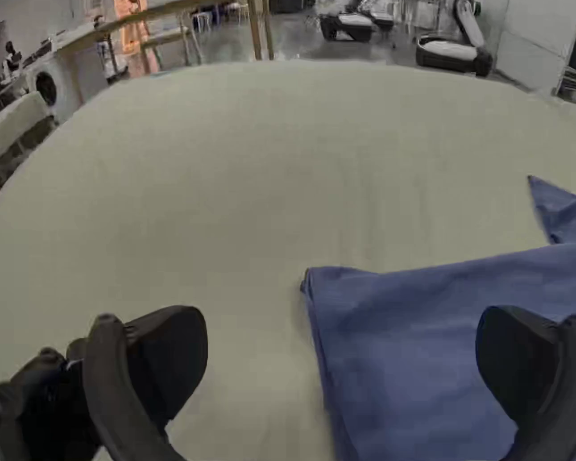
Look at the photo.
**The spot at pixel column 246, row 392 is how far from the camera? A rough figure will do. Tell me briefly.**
Roughly 15 centimetres from the viewpoint.

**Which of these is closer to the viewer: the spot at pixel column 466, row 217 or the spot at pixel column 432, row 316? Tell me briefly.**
It looks like the spot at pixel column 432, row 316 is nearer.

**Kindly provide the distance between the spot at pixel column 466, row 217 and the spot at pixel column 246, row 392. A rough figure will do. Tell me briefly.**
It comes to 24 centimetres.

